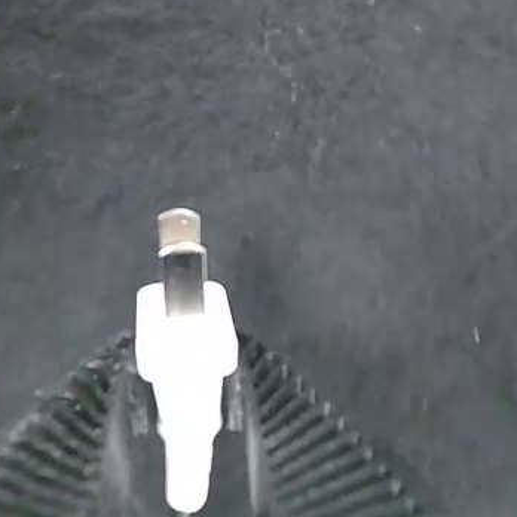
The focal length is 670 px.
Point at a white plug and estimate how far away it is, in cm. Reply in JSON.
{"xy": [186, 335], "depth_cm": 11.4}
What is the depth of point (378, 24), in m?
0.125
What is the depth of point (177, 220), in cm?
11.0
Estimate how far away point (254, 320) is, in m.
0.140
